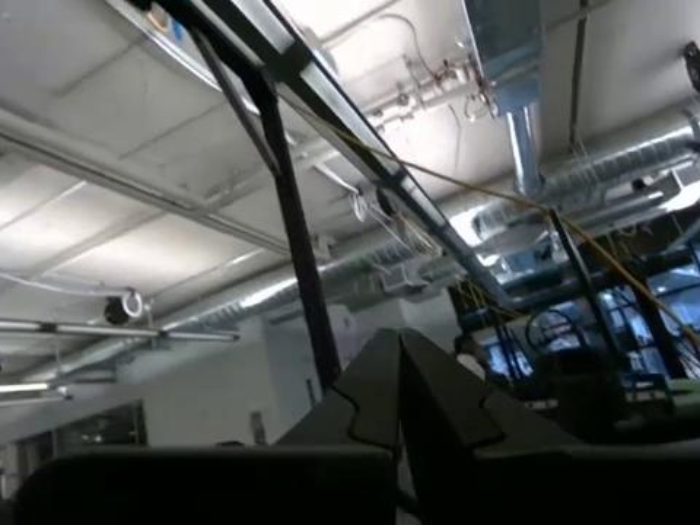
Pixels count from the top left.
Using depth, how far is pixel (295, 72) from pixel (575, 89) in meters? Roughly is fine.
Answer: 3.0 metres
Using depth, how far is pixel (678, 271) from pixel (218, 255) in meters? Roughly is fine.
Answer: 5.5 metres
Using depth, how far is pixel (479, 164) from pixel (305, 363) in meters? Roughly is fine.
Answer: 3.2 metres
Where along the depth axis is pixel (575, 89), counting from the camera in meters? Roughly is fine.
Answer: 3.9 metres
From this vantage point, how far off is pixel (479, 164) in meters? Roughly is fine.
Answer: 4.6 metres
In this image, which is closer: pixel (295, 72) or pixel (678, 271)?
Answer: pixel (295, 72)
